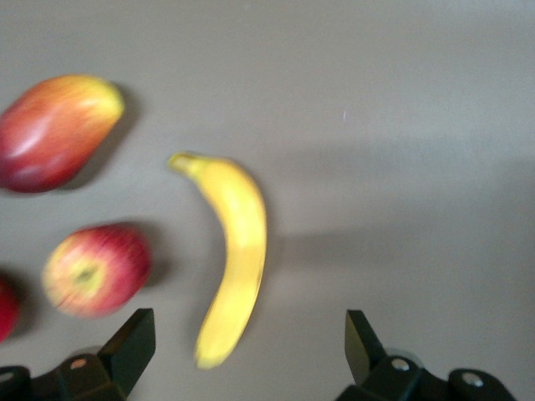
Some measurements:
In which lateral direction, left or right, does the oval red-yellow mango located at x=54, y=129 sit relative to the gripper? left
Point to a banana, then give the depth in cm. x=236, y=251, 27 cm
